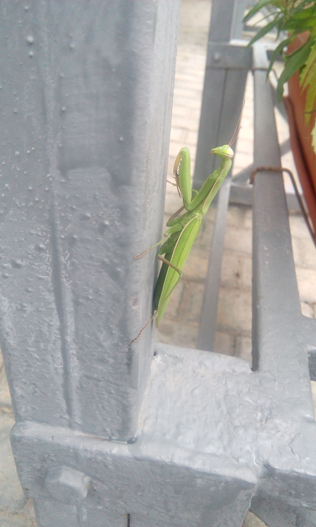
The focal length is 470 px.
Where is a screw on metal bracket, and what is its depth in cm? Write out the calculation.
Pixel: (67, 484)
Endpoints: (45, 477), (87, 490)
Size in pixels = √((87 − 45)² + (490 − 477)²) = 44 px
Actual size ≈ 1.5 cm
Depth = focal length × actual size / size in pixels = 470 × 1.5 / 44 = 16.0 cm
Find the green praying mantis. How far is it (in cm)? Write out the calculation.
Pixel: (184, 225)
Endpoints: (132, 342), (214, 148)
Size in pixels = √((214 − 132)² + (342 − 148)²) = 211 px
Actual size ≈ 7.9 cm
Depth = focal length × actual size / size in pixels = 470 × 7.9 / 211 = 17.6 cm
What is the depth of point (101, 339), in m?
0.129
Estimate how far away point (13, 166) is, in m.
0.108
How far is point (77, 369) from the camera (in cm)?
13.7
